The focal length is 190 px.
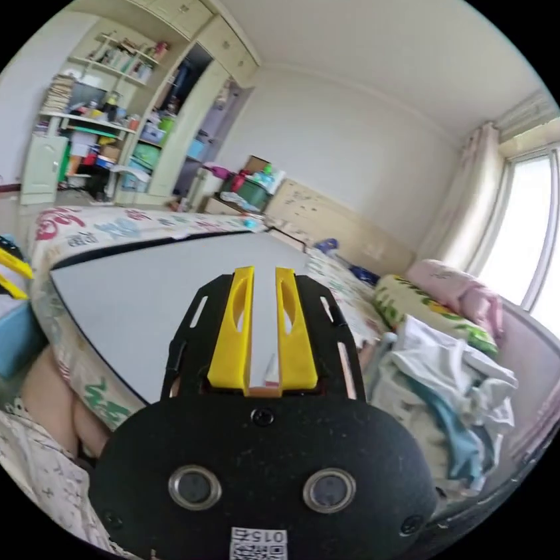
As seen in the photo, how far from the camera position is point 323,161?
2881 mm

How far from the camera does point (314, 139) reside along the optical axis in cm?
278.8

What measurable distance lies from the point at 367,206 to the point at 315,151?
1337 mm

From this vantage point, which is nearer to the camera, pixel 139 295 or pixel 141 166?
pixel 139 295

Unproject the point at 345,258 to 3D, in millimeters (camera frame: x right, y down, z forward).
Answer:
(1141, -362, 3150)

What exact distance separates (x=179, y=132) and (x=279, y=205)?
226.9 centimetres

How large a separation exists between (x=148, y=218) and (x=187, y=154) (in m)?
3.124

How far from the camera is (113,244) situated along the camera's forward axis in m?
0.493

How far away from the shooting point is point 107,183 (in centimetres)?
168.2

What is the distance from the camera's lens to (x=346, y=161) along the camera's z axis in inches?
110.64

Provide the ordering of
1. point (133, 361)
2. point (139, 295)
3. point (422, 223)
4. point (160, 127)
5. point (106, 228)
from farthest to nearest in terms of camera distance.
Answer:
point (422, 223) → point (160, 127) → point (106, 228) → point (139, 295) → point (133, 361)

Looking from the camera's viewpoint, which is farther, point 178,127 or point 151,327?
point 178,127

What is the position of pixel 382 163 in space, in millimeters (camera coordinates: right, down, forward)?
(1889, -2058, 2697)

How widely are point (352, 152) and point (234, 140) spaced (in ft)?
7.405

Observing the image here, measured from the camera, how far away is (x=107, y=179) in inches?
65.97

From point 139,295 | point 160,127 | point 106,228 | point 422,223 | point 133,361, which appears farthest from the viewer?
point 422,223

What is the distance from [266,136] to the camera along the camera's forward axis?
2.894 m

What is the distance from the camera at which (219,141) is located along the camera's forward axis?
303.7 centimetres

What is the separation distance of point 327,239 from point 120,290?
10.124 feet

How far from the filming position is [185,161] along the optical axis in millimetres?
2988

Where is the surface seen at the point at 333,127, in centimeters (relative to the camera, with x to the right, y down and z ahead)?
(104.1, -276.8, 266.8)

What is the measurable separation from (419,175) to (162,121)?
4.632 m

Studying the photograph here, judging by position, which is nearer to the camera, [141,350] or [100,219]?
[141,350]
